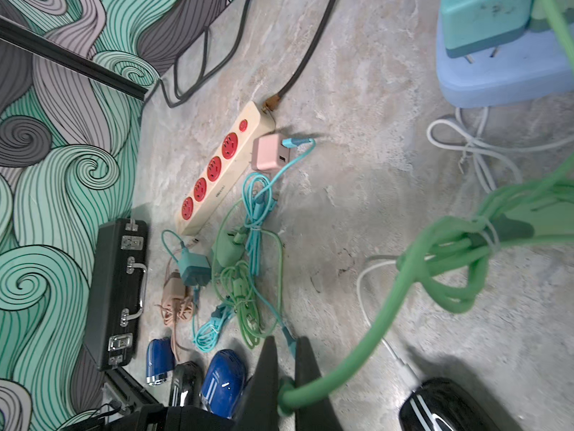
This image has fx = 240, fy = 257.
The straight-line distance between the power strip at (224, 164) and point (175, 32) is 0.447 m.
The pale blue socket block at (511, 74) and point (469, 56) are 0.029 m apart.
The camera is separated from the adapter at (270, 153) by 0.301 m.
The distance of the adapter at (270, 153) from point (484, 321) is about 0.250 m.
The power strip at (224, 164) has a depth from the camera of 0.357 m.
